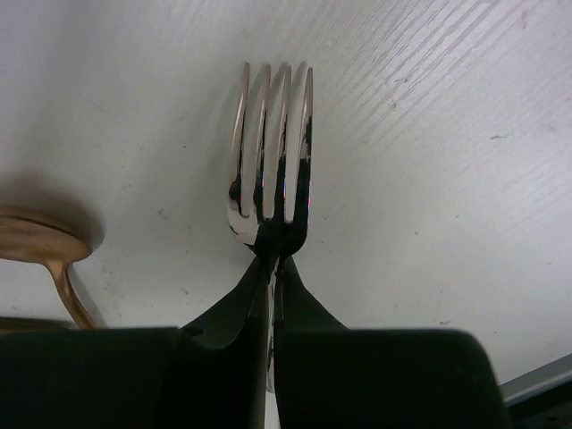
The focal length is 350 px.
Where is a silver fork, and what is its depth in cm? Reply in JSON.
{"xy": [274, 237], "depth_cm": 13.0}
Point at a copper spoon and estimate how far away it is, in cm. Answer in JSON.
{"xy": [32, 237], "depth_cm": 13.3}
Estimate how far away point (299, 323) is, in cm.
7.7
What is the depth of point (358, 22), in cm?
9.9
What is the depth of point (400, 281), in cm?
16.6
